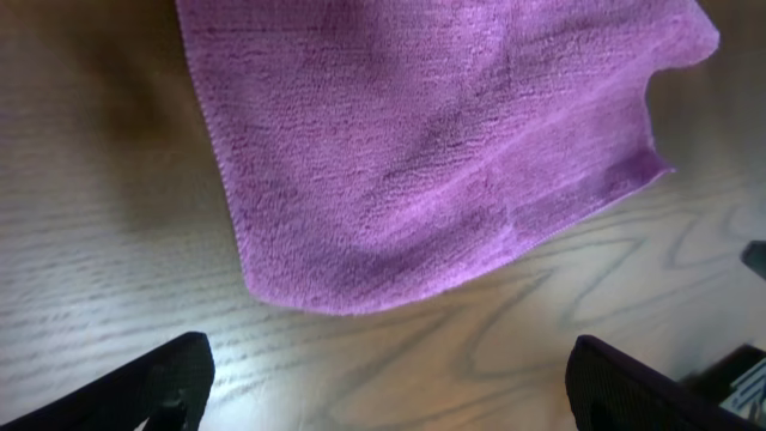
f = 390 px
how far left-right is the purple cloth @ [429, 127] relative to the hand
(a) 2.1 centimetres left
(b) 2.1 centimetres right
b
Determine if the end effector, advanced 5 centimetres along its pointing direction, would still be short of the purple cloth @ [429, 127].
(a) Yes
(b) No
a
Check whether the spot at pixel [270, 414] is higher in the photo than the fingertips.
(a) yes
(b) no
b
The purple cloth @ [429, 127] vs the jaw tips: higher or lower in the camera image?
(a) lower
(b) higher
b
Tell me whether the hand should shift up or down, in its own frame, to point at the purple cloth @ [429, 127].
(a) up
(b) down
a
